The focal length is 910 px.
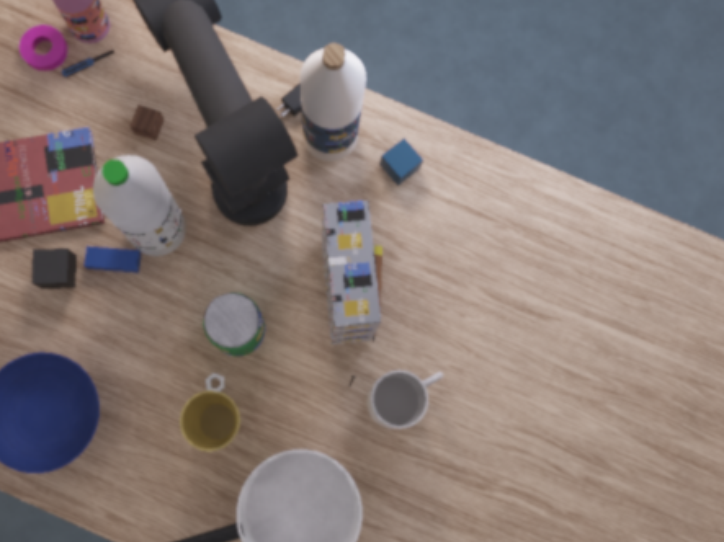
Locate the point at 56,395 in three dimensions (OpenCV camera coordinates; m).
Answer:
(-0.452, 0.185, 1.346)

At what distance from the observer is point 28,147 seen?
1.40 meters

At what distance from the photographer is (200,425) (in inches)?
53.12

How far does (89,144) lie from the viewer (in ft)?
4.60

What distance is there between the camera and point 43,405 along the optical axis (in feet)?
4.41

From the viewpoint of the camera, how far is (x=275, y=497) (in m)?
1.34

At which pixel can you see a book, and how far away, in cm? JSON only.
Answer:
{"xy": [22, 188], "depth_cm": 138.4}

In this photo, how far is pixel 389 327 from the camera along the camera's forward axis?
1394 mm

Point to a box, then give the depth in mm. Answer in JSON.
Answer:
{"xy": [350, 271], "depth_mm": 1169}

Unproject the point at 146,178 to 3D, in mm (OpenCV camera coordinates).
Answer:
(-274, -117, 1150)

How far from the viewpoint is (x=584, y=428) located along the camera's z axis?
1382mm

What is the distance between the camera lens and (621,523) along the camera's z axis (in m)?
1.36
